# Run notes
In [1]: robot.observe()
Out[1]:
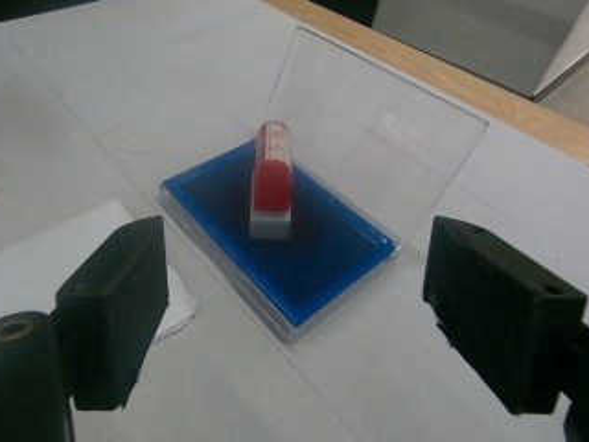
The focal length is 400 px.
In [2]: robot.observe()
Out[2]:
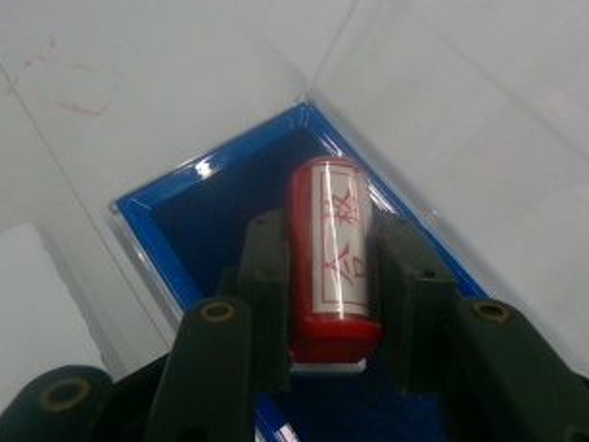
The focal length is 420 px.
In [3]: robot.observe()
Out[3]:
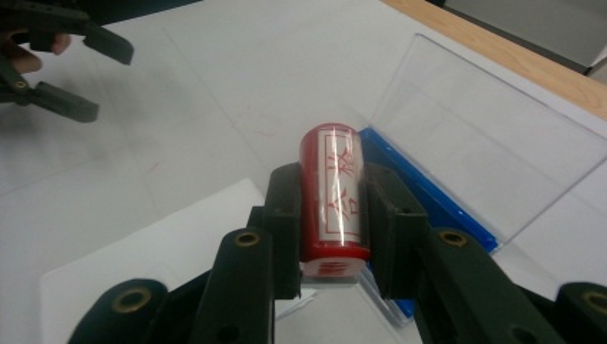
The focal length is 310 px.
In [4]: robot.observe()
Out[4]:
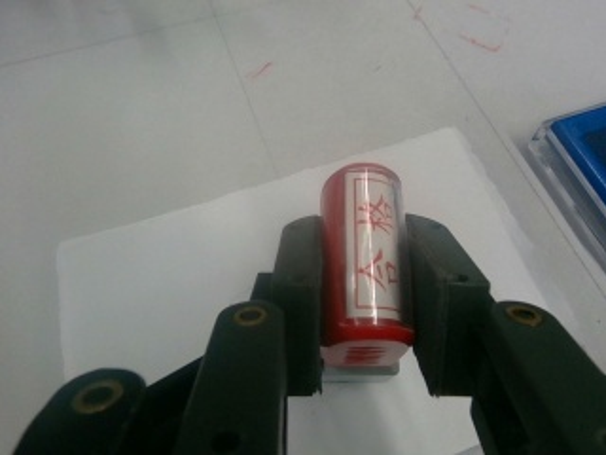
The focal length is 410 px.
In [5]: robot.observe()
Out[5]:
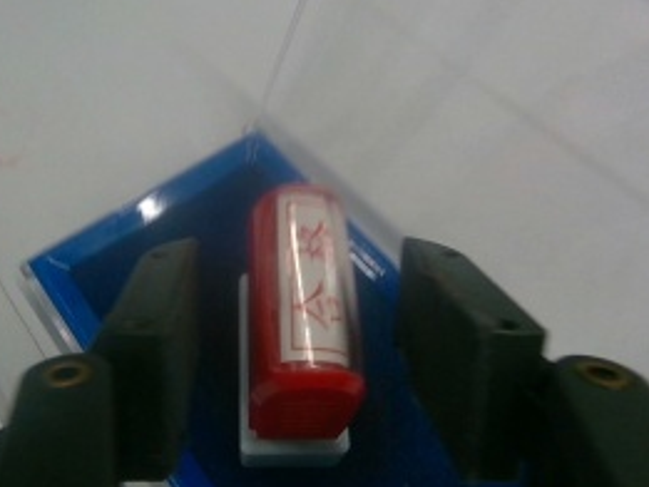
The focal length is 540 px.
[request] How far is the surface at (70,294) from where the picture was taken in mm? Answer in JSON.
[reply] {"estimate_mm": 139}
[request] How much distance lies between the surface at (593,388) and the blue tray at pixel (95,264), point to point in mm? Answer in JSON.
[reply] {"estimate_mm": 123}
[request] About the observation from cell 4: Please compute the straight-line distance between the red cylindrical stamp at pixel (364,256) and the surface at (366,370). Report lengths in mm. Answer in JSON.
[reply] {"estimate_mm": 30}
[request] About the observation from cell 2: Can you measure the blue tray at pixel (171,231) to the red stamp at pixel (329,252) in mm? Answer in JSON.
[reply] {"estimate_mm": 68}
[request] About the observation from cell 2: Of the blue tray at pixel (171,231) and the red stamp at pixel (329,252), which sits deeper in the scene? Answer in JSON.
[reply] {"estimate": "blue tray"}
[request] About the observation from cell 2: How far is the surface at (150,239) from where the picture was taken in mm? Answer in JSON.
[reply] {"estimate_mm": 135}
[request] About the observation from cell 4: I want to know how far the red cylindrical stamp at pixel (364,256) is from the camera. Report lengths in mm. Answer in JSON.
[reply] {"estimate_mm": 88}
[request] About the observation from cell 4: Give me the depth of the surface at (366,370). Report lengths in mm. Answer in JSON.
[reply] {"estimate_mm": 98}
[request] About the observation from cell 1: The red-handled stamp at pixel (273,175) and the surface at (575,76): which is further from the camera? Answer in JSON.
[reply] {"estimate": "surface at (575,76)"}
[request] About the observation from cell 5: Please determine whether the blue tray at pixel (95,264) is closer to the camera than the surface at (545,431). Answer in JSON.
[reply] {"estimate": false}
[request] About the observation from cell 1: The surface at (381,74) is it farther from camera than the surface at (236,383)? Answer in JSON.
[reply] {"estimate": true}
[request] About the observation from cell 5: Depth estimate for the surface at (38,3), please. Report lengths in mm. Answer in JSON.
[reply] {"estimate_mm": 224}
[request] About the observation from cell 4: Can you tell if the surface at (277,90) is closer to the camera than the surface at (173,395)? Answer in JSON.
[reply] {"estimate": false}
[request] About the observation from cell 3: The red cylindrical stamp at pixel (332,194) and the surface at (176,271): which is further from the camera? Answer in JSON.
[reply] {"estimate": "surface at (176,271)"}
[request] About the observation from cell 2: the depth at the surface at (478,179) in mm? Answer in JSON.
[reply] {"estimate_mm": 177}
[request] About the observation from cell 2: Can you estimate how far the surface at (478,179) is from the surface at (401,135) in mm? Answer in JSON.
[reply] {"estimate_mm": 37}
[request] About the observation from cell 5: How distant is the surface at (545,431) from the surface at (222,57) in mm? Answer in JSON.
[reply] {"estimate_mm": 190}
